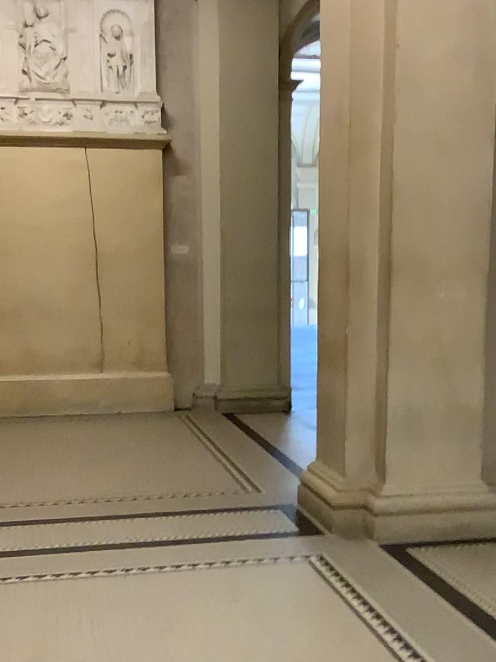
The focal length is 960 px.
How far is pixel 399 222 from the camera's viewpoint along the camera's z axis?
490 cm

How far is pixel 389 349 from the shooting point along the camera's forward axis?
4.96 metres

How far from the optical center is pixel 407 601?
3976 millimetres

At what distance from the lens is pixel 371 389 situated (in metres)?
4.88

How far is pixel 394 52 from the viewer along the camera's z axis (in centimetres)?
485

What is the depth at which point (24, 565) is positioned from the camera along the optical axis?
4.47 metres

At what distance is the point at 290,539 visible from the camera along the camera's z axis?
192 inches

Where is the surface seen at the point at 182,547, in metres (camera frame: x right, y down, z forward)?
(-0.33, 1.09, 4.77)

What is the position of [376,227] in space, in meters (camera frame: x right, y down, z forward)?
(0.64, -0.51, 4.83)

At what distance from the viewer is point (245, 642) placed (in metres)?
3.54

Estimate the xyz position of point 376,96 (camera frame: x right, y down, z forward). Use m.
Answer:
(0.63, -1.13, 4.80)

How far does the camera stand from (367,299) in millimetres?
4776
